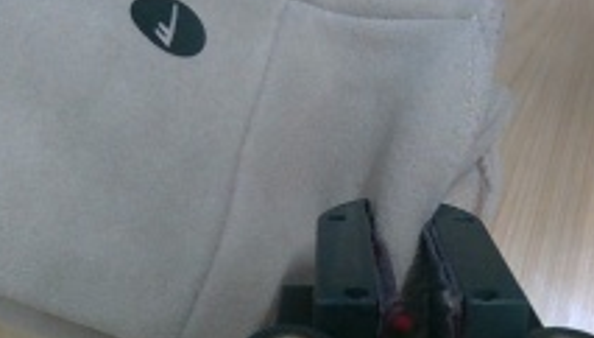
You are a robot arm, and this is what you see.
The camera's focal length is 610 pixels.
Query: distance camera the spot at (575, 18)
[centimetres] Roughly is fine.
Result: 23 centimetres
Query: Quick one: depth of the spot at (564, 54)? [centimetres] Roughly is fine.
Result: 22 centimetres
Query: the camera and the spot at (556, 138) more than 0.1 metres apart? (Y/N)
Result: Y
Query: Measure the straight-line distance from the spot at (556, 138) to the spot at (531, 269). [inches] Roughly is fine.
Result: 2 inches
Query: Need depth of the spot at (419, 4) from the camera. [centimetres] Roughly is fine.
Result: 16 centimetres
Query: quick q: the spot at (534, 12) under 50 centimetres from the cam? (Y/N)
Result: Y
